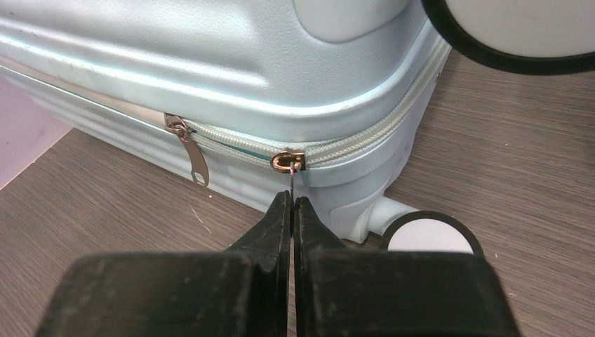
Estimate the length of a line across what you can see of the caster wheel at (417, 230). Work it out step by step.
True size ≈ 4.7 cm
Endpoints: (386, 229), (473, 234)
Size in the image = √((473 − 386)² + (234 − 229)²) = 87 px
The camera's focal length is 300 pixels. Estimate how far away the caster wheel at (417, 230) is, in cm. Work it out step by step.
Distance = focal length × true size / size in the image = 300 × 4.7 / 87 = 16.2 cm
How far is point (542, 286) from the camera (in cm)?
18.8
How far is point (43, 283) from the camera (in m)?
0.256
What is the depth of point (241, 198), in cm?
21.3
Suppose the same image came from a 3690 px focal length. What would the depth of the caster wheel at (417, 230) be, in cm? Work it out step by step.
Distance = focal length × true size / size in the image = 3690 × 4.7 / 87 = 199.3 cm
